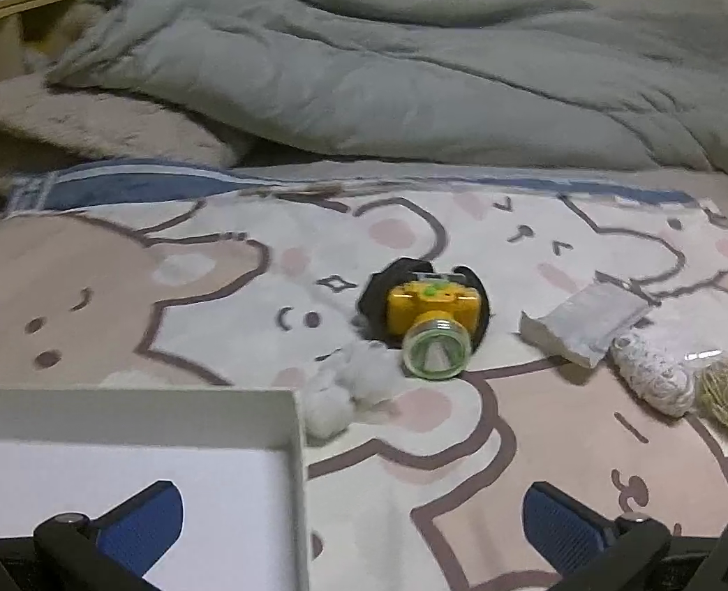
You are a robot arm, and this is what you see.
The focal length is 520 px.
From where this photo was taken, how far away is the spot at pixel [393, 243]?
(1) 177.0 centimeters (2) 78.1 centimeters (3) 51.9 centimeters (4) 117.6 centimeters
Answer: (3)
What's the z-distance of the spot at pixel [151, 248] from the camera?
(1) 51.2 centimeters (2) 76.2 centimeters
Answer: (1)
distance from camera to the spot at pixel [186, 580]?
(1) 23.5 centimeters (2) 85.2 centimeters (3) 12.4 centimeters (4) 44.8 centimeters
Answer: (1)
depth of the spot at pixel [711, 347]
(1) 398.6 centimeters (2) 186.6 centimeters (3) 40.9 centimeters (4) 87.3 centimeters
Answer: (3)
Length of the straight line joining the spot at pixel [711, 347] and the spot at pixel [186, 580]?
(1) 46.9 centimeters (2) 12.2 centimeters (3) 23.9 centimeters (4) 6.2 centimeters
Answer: (1)
